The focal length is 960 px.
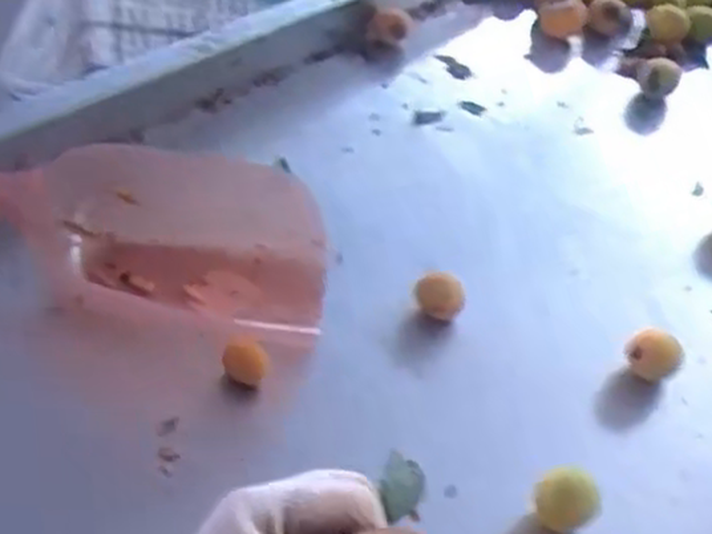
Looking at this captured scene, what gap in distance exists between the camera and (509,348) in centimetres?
68.8

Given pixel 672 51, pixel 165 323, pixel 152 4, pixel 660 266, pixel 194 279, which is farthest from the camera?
pixel 152 4

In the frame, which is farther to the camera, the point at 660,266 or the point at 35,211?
the point at 660,266

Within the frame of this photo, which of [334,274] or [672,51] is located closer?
[334,274]

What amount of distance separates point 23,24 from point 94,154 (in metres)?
0.696

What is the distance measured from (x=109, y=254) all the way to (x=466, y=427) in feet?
0.935

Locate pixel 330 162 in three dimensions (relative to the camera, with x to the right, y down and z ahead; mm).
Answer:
(-22, -88, 811)

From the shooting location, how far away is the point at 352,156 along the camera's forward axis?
0.814 m

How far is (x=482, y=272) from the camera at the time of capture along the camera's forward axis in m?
0.740

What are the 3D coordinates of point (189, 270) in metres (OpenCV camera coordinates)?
(-0.120, 0.002, 0.684)

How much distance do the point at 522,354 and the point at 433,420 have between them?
93 mm

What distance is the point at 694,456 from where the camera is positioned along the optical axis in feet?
2.044

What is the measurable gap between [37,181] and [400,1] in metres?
0.470

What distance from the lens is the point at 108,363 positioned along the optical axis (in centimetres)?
61.9

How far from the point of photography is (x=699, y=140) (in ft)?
2.933

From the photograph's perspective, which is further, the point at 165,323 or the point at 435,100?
the point at 435,100

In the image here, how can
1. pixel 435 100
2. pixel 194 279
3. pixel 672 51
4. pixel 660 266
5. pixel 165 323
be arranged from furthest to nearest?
pixel 672 51, pixel 435 100, pixel 660 266, pixel 194 279, pixel 165 323

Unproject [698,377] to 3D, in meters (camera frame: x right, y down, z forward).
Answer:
(0.237, 0.077, 0.677)

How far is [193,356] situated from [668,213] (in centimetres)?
42.3

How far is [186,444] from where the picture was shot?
590 millimetres

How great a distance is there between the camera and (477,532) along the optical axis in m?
0.598

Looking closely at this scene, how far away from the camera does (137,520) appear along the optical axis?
1.773 feet

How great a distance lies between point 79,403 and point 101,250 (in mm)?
139
